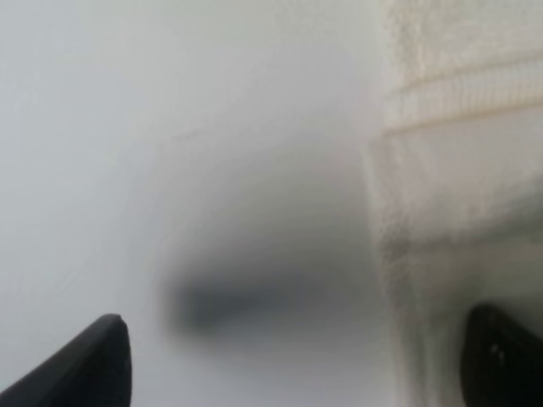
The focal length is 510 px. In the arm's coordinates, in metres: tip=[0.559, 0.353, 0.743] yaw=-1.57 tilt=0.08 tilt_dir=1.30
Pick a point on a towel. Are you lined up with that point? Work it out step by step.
Towel: at (455, 163)
Going straight down, the gripper lands at: (291, 315)
Error right in the picture ≈ 0.035 m
Error up in the picture ≈ 0.041 m
Picture right, in the arm's axes = (cos(yaw), sin(yaw)) = (cos(-1.57), sin(-1.57)) = (0.001, -1.000)
Picture up, in the arm's axes = (-sin(yaw), cos(yaw)) = (1.000, 0.001)
Move = error right × picture right + error up × picture up = 0.035 × (0.001, -1.000) + 0.041 × (1.000, 0.001) = (0.041, -0.035) m
Target = tip + move = (0.559, 0.353) + (0.041, -0.035) = (0.600, 0.318) m
Distance to move = √(0.041² + (-0.035)²) = 0.054 m
Lined up (within 0.02 m)? 0.054 ≥ 0.02, so no
